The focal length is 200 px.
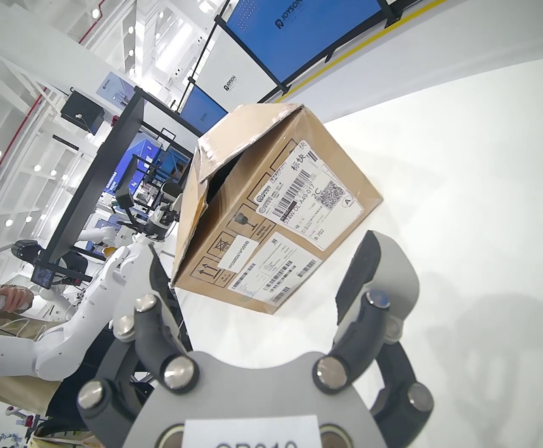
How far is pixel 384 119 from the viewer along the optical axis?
0.308m

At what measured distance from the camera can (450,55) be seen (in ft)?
3.285

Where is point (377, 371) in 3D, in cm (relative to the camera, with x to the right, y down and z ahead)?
(10.9, 13.9, 19.2)

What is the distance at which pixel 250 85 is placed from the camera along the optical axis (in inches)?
111.92

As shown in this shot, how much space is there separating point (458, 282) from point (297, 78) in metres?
3.192

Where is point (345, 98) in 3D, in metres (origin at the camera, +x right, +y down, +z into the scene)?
(0.675, -1.077, 1.642)

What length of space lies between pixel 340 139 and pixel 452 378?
362mm

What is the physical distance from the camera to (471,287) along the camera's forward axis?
0.161m

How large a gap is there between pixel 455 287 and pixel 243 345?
31.1cm

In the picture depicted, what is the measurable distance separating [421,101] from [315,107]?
1.986 meters

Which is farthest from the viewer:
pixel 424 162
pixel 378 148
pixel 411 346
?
pixel 378 148

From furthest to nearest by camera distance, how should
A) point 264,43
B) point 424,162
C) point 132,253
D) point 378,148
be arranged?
point 264,43 → point 132,253 → point 378,148 → point 424,162

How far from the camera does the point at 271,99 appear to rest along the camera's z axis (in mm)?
3035

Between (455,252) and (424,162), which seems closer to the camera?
(455,252)

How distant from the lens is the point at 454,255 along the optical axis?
0.586 ft

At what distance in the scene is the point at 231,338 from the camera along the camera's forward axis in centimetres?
38.0

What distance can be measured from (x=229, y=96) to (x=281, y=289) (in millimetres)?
3685

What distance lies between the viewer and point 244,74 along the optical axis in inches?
106.85

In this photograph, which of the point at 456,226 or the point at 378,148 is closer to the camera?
the point at 456,226

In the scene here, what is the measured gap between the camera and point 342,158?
0.219 metres

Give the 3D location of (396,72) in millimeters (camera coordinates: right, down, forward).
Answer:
(908, -1070, 1302)

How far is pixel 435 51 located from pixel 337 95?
0.777 m

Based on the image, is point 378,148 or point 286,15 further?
point 286,15
